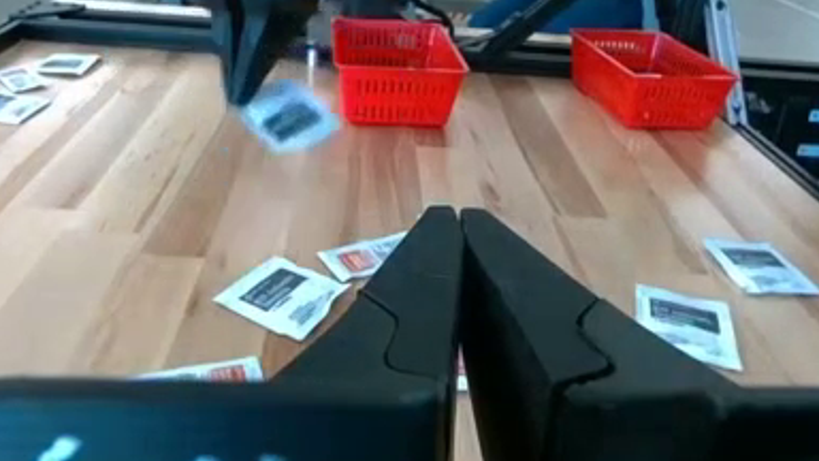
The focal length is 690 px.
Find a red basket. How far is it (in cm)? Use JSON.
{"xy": [406, 80], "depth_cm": 59.5}
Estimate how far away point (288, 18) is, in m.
0.432
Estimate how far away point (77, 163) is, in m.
0.507
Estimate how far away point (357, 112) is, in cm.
60.8
